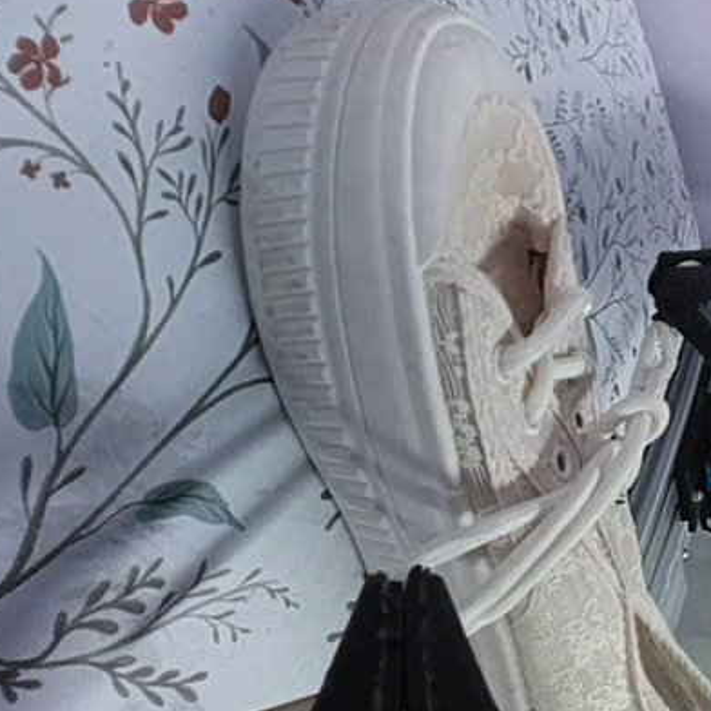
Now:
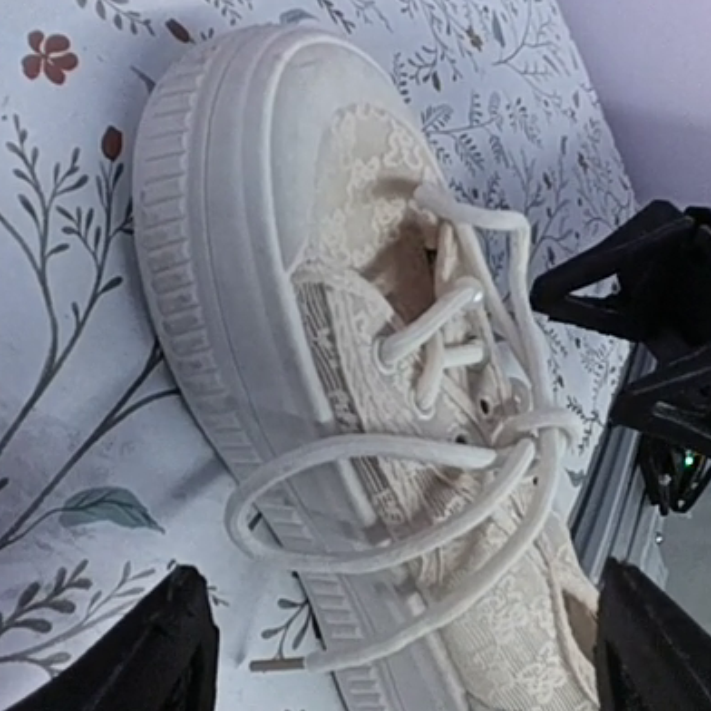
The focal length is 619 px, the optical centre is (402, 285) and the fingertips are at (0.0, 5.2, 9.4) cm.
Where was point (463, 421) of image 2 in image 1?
[562, 437]
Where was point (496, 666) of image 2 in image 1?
[568, 687]
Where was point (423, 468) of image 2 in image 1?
[528, 485]
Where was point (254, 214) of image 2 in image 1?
[390, 202]
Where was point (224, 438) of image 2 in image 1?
[320, 435]
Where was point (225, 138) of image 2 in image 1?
[363, 115]
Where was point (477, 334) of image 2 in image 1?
[578, 346]
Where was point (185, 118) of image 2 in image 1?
[315, 88]
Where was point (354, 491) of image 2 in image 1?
[460, 504]
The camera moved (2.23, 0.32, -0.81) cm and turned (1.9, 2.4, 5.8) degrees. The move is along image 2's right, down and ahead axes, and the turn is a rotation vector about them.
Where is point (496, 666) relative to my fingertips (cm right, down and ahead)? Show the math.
Match in image 1: (568, 687)
Lens distortion: too large to triangulate
Estimated depth ≈ 13.4 cm
Right of the camera ≈ 2.3 cm
Down from the camera ≈ 9.5 cm
From the fingertips = (right, down, depth) − fingertips = (2.3, 9.5, 13.4) − (0.0, 5.2, 9.4) = (2.3, 4.3, 4.0) cm
Between the fingers? no
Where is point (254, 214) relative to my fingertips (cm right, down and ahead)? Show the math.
Match in image 1: (390, 202)
Lens distortion: small
Without the rotation = (390, 202) rotated by (-1.9, -2.4, -5.8) degrees = (357, 226)
Disparity in x = 357 − 254 = 103 px
Pixels from centre = 357 − 402 = -45 px
Depth = (focal length × move right − pixels from centre × move ahead) / disparity = (619 × 2.23 − (-45) × (-0.81)) / 103 = (1380.37 − 36.45) / 103 = 1343.92 / 103 = 13.0 cm
Right of the camera = (x − centre x) × depth / focal length = (254 − 402) × 13.0 / 619 = -3.1 cm
Down from the camera = (y − centre y) × depth / focal length = (214 − 285) × 13.0 / 619 = -1.5 cm
From the fingertips = (right, down, depth) − fingertips = (-3.1, -1.5, 13.0) − (0.0, 5.2, 9.4) = (-3.1, -6.7, 3.6) cm
Between the fingers? no
